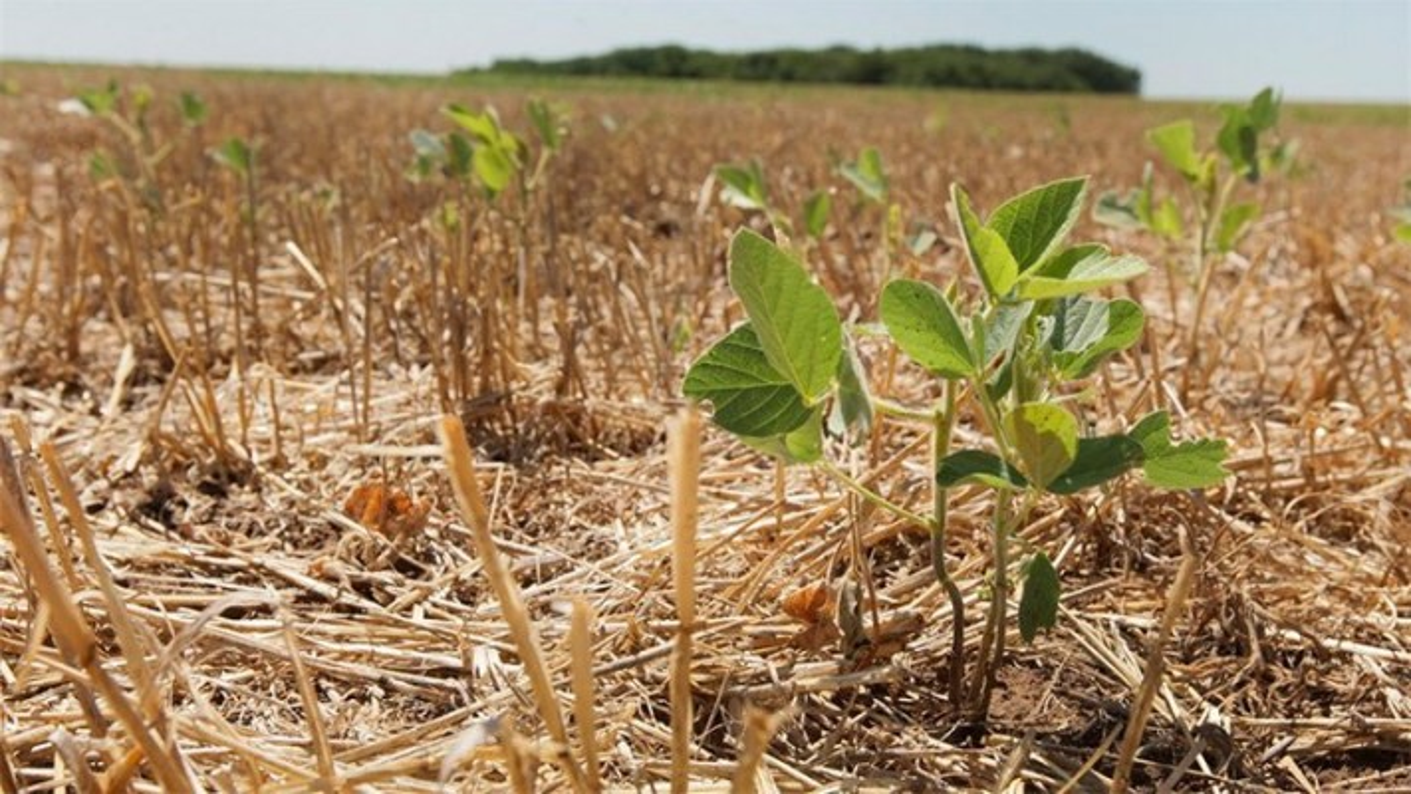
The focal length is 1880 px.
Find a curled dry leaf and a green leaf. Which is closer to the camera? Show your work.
Curled dry leaf: at (385, 509), depth: about 96.4 cm
Green leaf: at (786, 314), depth: about 67.1 cm
Compare the depths: 67.1 < 96.4
Answer: green leaf
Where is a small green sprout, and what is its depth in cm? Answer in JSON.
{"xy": [969, 370], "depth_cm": 68.8}
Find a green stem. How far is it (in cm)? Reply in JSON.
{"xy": [939, 548], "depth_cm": 74.0}
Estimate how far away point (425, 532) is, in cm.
96.8
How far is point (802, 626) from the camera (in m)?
0.809
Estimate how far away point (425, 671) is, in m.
0.825
